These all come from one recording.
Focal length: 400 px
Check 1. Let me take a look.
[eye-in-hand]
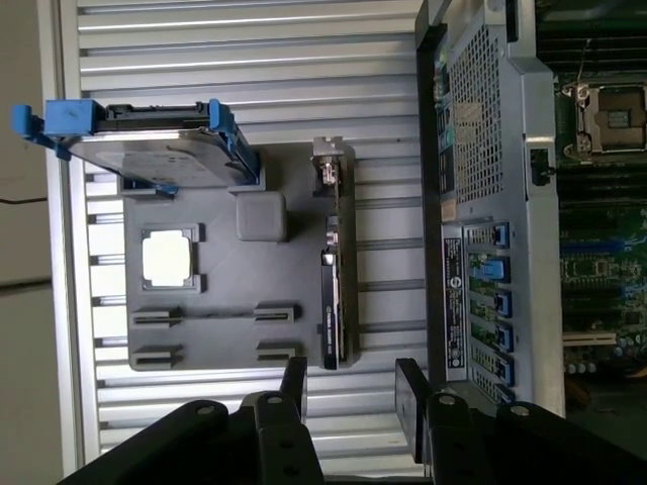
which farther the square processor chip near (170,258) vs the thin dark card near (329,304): The square processor chip.
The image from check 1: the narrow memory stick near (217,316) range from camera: 37 centimetres.
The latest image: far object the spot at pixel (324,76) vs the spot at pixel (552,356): The spot at pixel (324,76).
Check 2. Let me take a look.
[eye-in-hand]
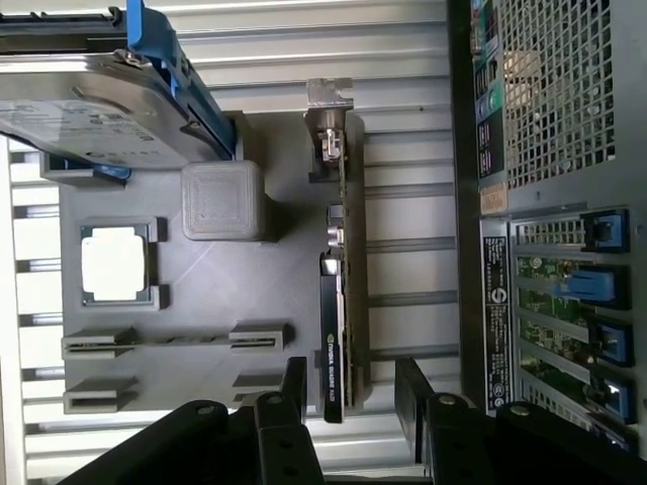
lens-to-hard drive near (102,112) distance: 17 centimetres.
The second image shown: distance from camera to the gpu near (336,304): 21 centimetres.
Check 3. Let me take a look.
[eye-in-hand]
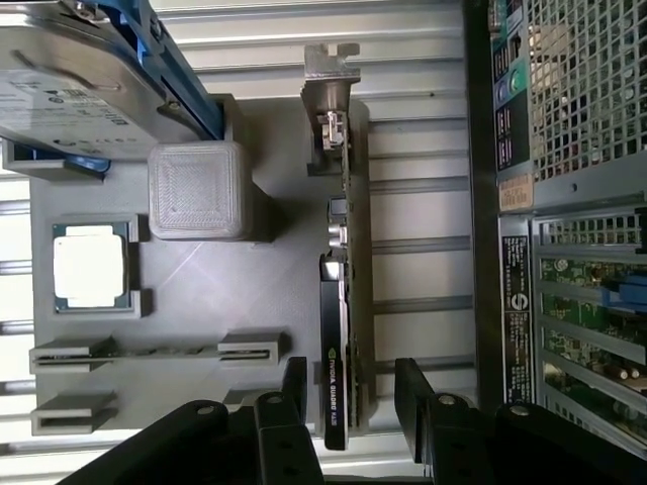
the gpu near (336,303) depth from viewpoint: 18 centimetres.
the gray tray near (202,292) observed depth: 25 centimetres.
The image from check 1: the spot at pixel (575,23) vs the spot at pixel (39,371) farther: The spot at pixel (39,371).
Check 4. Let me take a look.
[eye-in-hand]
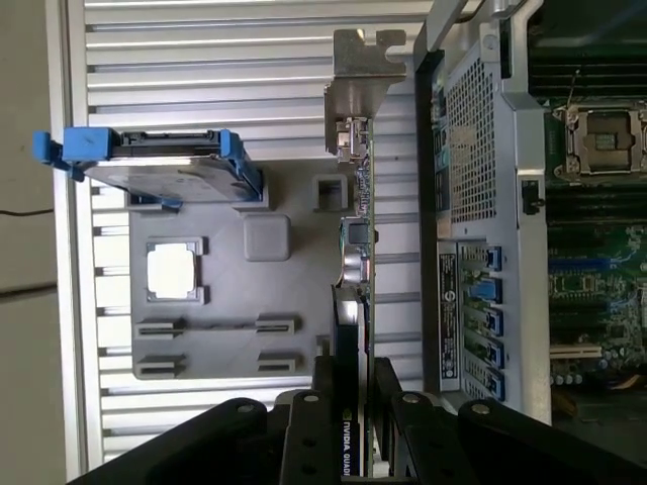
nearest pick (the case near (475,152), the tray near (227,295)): The case.
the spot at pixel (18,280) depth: 120 centimetres.
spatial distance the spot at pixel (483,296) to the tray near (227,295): 23 centimetres.
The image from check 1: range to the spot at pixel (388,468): 38 centimetres.
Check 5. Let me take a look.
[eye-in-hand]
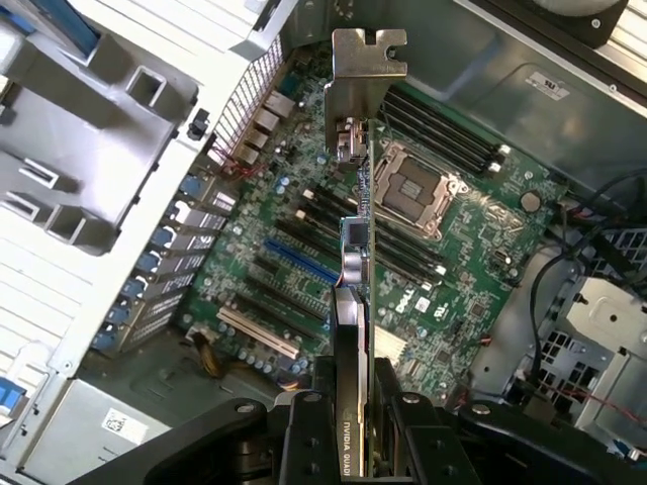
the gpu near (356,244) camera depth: 16 centimetres.
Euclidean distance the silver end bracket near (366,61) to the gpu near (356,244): 7 centimetres.
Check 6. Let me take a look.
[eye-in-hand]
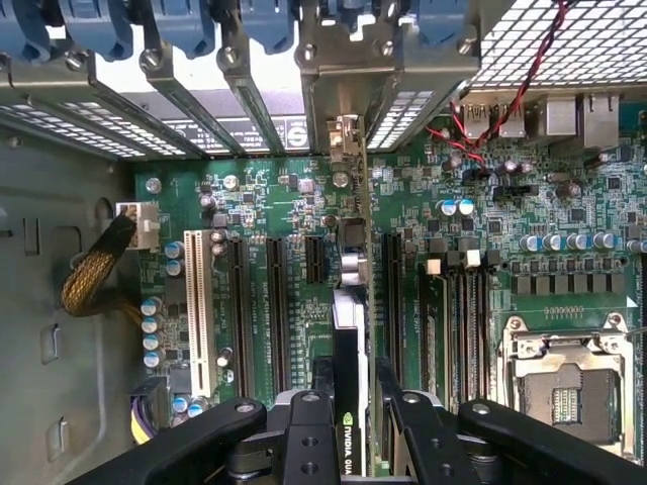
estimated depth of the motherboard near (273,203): 21 centimetres.
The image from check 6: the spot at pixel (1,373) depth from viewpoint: 13 centimetres.
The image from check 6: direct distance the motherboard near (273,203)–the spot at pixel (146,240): 7 centimetres.
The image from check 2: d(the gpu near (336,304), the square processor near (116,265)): 16 centimetres.
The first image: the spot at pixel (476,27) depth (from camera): 26 centimetres.
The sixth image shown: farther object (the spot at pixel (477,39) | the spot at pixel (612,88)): The spot at pixel (612,88).
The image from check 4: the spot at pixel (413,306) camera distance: 39 centimetres.
